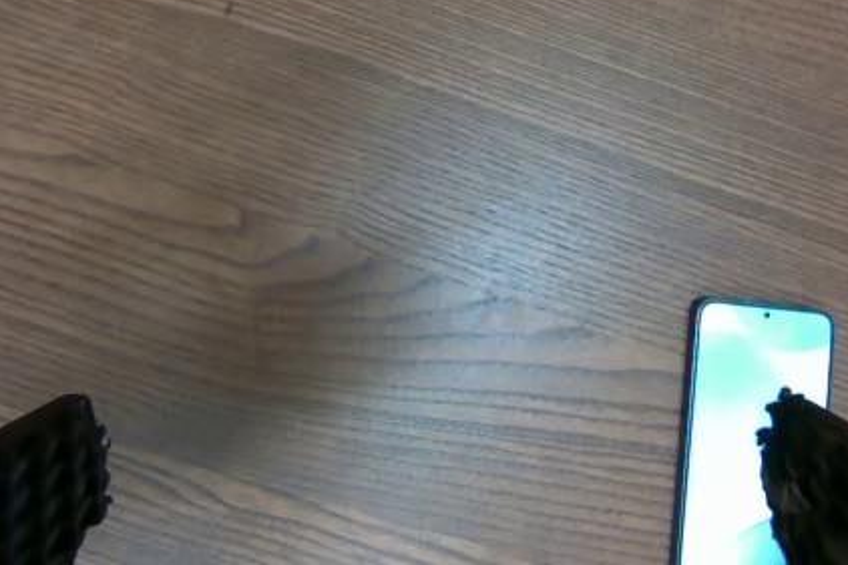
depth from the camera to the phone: 333 mm
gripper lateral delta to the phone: Right: 175 mm
